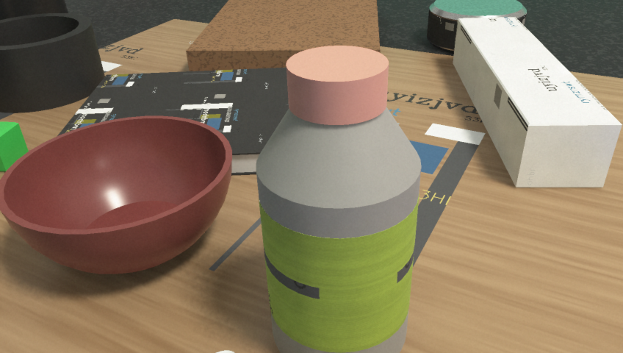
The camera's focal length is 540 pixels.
[INFO] the bowl located at <119, 192> distance from the bottle located at <339, 208>: 17.2cm
[INFO] lens-to-bottle located at <339, 208> distance: 15.2cm
[INFO] lens-to-box located at <533, 107> distance: 28.9cm
[INFO] excess range of the spot at <361, 332> relative to the spot at <372, 62>: 2.4cm
[INFO] the bowl located at <119, 192> camera depth: 28.5cm
